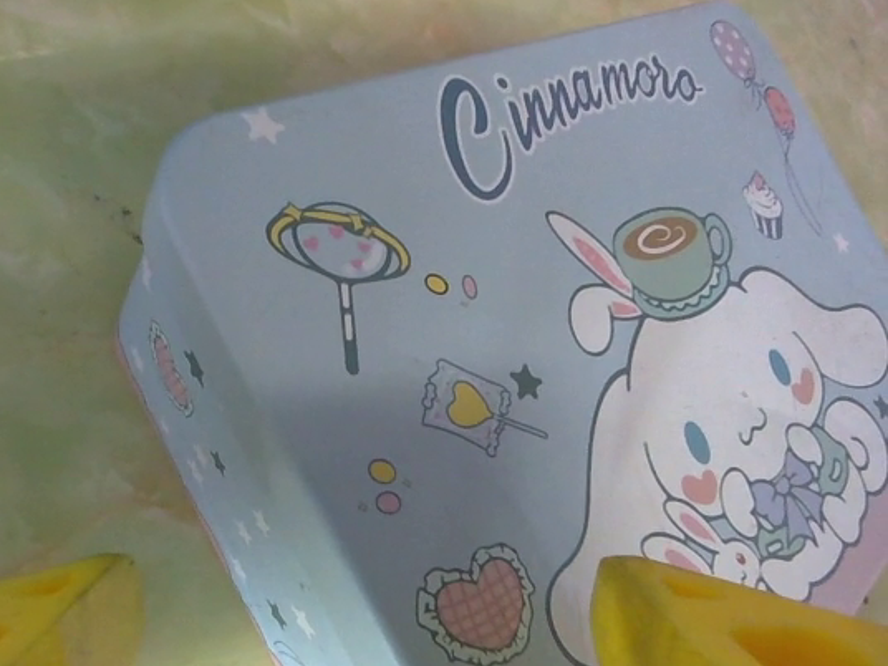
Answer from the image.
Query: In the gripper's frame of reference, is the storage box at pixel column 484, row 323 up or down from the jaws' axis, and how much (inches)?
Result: up: 1.0 in
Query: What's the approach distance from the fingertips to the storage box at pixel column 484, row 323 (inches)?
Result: approx. 0.9 in
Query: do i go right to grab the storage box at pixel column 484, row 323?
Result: yes
